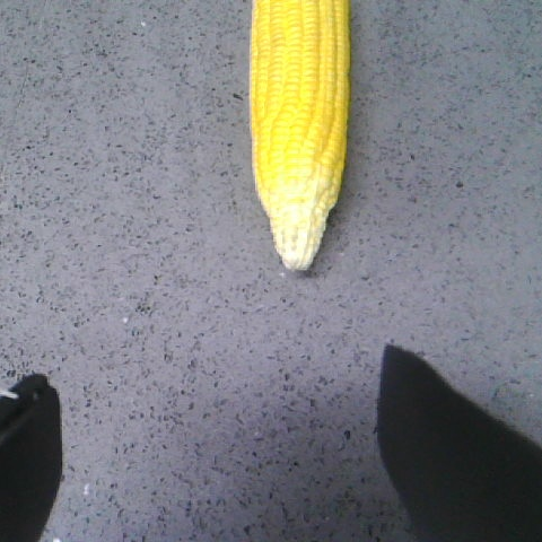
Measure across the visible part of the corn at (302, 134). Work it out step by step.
True size: about 4.3 cm
Opposite edges: (252, 133), (346, 135)
Size in pixels = sqrt((346 - 252)^2 + (135 - 133)^2) = 94 px
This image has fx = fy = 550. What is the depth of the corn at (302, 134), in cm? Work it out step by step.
Depth = focal length * true size / size in pixels = 550 * 4.3 / 94 = 25.2 cm
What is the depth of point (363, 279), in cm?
26.3
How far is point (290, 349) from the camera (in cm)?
24.9
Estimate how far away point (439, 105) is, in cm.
30.9
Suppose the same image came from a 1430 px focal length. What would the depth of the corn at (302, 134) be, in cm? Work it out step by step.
Depth = focal length * true size / size in pixels = 1430 * 4.3 / 94 = 65.4 cm
